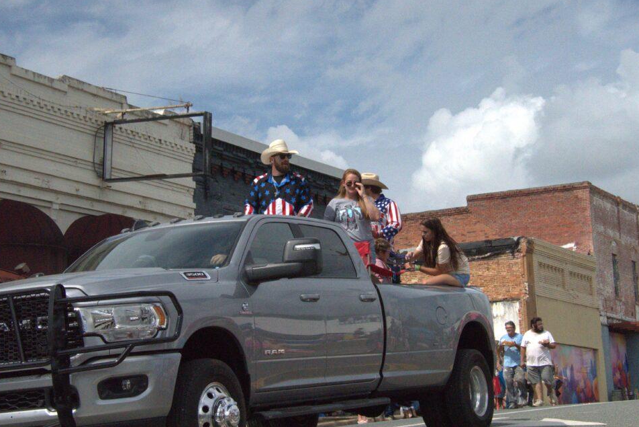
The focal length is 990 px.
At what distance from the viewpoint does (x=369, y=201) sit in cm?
981

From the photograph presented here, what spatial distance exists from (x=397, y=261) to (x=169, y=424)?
462 centimetres

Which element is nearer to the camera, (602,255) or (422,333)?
(422,333)

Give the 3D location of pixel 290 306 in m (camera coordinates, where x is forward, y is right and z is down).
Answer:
(6.87, -0.20, 0.65)

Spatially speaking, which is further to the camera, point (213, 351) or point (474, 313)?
point (474, 313)

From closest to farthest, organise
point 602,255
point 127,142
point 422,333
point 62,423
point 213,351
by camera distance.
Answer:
point 62,423 < point 213,351 < point 422,333 < point 127,142 < point 602,255

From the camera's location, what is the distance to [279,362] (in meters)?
6.74

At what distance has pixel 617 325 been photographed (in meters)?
39.3

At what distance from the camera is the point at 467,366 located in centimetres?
882

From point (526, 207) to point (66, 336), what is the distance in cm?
3771

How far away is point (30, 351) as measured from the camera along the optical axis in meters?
5.67

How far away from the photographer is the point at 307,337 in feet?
22.9

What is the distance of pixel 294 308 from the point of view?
6896 millimetres

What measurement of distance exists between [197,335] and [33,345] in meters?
1.01

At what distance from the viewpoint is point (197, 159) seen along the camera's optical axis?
2408 centimetres

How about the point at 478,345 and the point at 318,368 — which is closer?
the point at 318,368

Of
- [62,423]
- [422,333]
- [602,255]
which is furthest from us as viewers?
[602,255]

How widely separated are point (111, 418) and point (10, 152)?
14.6 metres

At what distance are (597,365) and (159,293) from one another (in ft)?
111

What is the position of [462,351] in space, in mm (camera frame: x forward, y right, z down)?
(8927, 1282, 1237)

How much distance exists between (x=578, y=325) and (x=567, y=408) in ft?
77.6

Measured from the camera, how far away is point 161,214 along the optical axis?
22.9 metres

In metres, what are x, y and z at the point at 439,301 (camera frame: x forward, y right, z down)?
(8.65, 1.04, 0.77)
